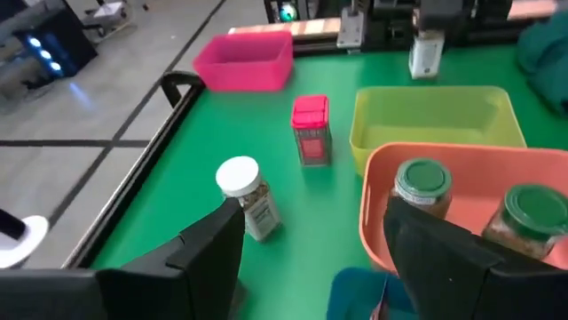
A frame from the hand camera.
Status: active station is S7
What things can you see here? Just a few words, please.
Jars, colorful plastic bins, a green surface, black gripper fingers
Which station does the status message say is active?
The active station is S7.
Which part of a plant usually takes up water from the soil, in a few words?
Its roots
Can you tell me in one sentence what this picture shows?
A robot's dark gripper reaches over a green work surface holding small jars and brightly colored plastic bins.
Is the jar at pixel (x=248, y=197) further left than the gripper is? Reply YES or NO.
YES
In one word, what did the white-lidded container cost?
Unknown
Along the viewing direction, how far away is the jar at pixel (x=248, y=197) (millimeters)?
303 mm
